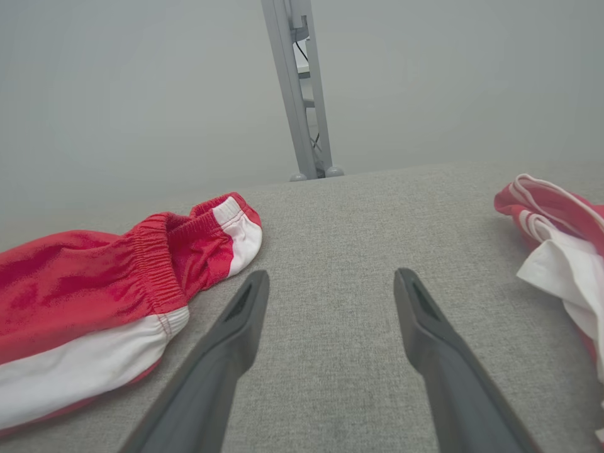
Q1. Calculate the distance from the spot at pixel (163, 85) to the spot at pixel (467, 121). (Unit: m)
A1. 0.548m

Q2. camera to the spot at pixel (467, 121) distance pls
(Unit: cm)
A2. 57.0cm

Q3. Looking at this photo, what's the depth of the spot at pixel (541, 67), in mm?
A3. 510mm

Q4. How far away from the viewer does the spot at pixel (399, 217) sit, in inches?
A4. 10.0in

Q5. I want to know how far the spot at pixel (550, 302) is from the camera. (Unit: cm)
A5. 16.0cm

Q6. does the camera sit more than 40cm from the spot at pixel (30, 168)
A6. yes

